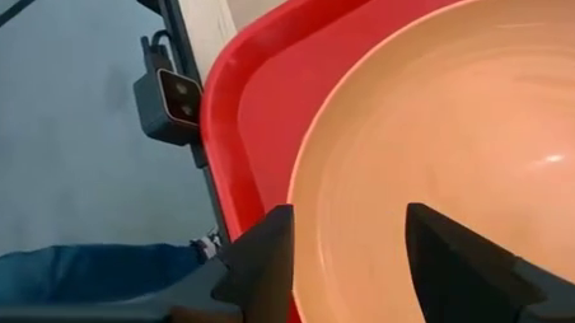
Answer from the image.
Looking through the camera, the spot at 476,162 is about 9.2 inches away.
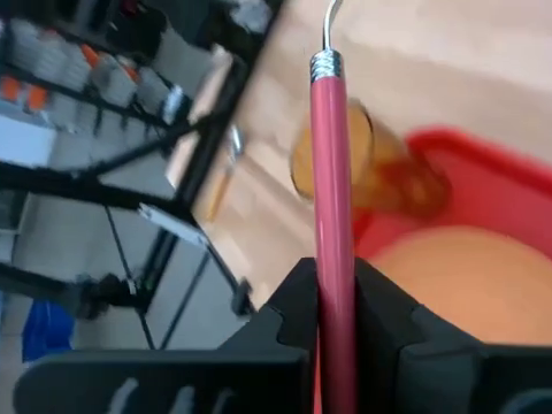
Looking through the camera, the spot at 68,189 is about 26.3 inches away.
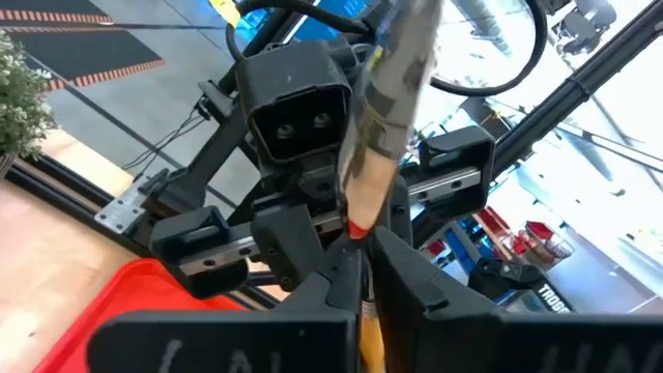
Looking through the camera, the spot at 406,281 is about 2.7 inches away.
